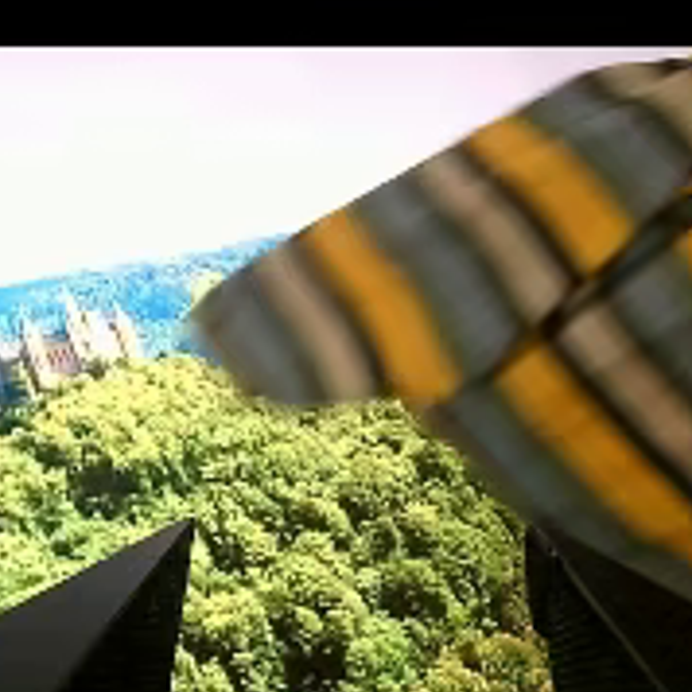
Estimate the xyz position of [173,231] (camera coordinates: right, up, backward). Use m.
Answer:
(-0.119, 0.079, -0.649)

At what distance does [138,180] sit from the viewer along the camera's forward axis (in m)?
0.66

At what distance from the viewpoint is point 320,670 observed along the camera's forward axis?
1.660 ft

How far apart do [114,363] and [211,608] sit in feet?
0.57

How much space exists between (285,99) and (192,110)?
7.4 cm

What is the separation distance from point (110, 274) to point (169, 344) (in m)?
0.06

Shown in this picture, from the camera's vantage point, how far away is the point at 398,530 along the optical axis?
22.16 inches

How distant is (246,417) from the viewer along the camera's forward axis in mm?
599

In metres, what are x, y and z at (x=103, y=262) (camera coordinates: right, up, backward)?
(-0.162, 0.056, -0.626)

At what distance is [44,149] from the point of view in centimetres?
64.5

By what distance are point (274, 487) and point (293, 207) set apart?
0.22 meters

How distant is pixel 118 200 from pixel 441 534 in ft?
1.03

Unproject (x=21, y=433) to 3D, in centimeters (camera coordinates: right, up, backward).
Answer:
(-19.6, -5.3, -56.3)

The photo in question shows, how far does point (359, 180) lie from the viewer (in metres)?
0.71

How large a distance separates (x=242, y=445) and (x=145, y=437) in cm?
6.0

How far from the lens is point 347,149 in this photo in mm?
717

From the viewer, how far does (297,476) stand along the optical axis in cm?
58.1

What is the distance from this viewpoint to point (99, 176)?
0.65 m
